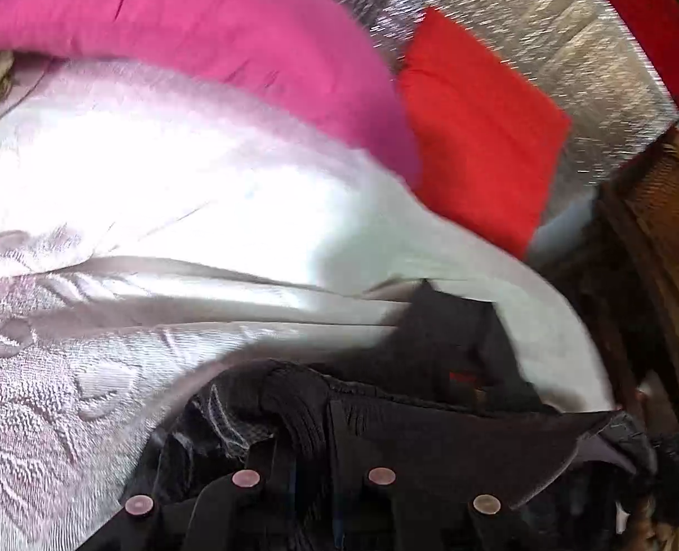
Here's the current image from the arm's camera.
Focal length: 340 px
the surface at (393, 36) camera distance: 526 millimeters
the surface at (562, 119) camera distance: 599 millimeters
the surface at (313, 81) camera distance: 201 millimeters
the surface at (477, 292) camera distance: 403 millimeters
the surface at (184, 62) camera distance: 185 millimeters
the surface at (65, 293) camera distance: 177 millimeters
